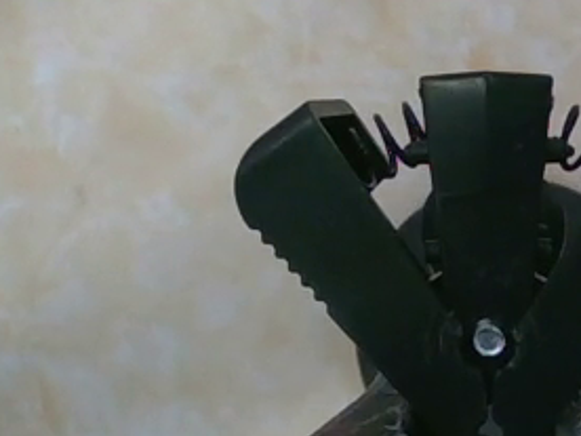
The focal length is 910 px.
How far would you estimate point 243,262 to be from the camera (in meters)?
0.352

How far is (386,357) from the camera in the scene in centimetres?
10.2

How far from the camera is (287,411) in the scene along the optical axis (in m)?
0.338

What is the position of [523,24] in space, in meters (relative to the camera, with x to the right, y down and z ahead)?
(0.088, -0.074, 0.339)

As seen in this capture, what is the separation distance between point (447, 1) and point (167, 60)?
4.36 inches

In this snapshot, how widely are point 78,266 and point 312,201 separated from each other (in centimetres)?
28.2

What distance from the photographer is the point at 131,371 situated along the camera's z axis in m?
0.357

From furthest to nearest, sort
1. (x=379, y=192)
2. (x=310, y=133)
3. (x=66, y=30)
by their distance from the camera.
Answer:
(x=66, y=30) → (x=379, y=192) → (x=310, y=133)

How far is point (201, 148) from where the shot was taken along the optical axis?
0.365 metres

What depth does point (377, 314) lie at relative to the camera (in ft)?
0.330

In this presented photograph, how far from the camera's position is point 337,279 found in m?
0.101

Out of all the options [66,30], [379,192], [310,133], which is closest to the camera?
[310,133]

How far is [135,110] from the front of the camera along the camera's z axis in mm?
374

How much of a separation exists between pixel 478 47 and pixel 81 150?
0.157 metres

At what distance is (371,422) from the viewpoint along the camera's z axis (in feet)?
0.326

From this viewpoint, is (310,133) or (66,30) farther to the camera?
(66,30)

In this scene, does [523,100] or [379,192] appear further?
[379,192]

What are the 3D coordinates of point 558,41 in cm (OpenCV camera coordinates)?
(10.1, -6.8, 33.4)

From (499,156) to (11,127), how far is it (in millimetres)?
315

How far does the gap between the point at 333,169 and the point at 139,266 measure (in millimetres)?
272

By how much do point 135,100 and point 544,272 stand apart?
291mm

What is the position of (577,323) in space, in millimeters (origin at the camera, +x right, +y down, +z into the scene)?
(31, 11, 94)
